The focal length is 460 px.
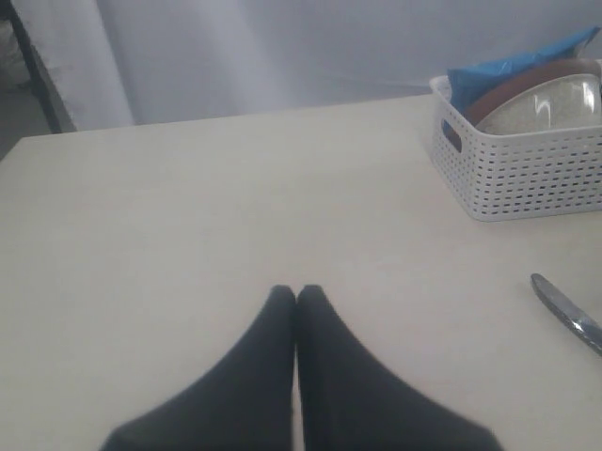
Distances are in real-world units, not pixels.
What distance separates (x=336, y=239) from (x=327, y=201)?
6.4 centimetres

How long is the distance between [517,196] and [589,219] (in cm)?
6.9

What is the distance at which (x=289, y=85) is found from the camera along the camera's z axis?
0.907m

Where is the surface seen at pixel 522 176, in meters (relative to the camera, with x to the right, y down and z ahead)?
(0.193, -0.025, 0.404)

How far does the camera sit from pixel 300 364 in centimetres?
9.4

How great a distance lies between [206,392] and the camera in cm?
6.7

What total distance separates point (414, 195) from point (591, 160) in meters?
0.154

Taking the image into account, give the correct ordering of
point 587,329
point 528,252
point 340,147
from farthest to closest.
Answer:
point 340,147
point 528,252
point 587,329

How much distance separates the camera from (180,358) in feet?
1.085

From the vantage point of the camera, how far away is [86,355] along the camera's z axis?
340 mm

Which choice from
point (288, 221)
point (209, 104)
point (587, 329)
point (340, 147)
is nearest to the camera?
point (587, 329)

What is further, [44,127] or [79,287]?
[44,127]

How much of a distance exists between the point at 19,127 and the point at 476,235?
837mm

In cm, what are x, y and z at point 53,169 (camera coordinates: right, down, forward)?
(-30.8, -4.4, 58.5)

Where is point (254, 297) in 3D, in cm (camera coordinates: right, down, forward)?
(-3.6, 7.5, 37.5)

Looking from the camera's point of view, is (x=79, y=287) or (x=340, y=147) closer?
(x=79, y=287)

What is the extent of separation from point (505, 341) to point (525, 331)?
0.018m

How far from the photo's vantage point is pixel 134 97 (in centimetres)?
84.3

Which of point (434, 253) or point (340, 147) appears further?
point (340, 147)

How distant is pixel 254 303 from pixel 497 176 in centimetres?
23.4

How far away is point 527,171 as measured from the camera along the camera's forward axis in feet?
1.318

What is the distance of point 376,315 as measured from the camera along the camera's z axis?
13.75 inches

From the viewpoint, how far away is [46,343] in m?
0.352
